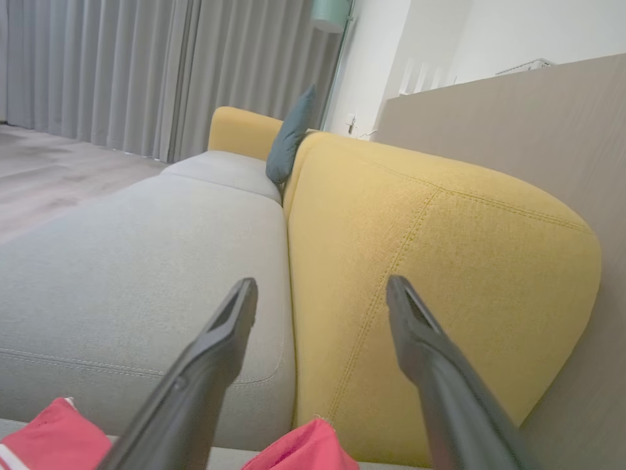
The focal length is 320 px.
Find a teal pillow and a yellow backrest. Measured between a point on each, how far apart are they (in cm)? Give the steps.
Teal pillow: at (295, 125), depth ≈ 155.1 cm
Yellow backrest: at (413, 214), depth ≈ 34.5 cm
Gap in the image plane ≈ 64.3 cm
Depth gap = 155.1 - 34.5 = 120.6 cm
Total distance = √(gap in the image plane² + depth gap²) = √(64.3² + 120.6²) = 136.7 cm
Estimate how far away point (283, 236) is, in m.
1.024
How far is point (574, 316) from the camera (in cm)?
37.0
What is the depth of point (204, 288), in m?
0.574
